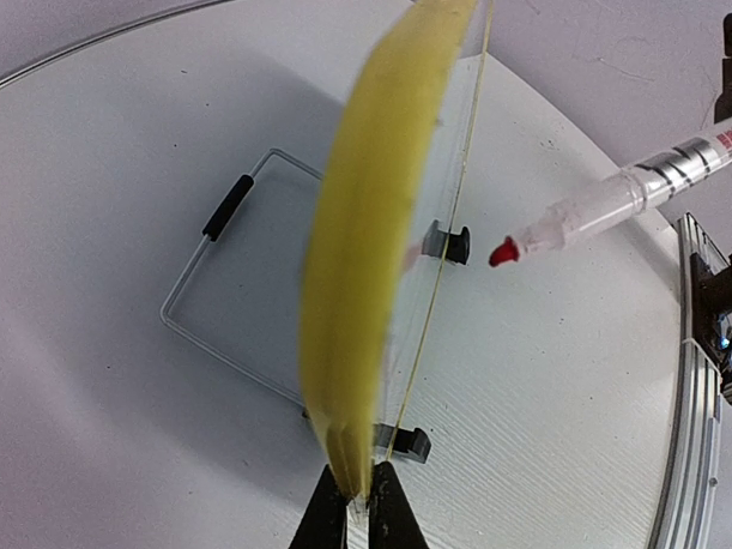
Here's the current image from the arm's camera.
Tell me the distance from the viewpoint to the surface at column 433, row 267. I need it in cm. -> 30.6 cm.
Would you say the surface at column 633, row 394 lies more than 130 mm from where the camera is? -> Yep.
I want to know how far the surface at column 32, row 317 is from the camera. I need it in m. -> 0.180 m.
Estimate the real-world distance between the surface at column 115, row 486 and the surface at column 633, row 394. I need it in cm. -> 42.1 cm.
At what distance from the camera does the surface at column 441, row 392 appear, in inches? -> 10.1 in.
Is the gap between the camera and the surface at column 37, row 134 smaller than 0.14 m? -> Nope.
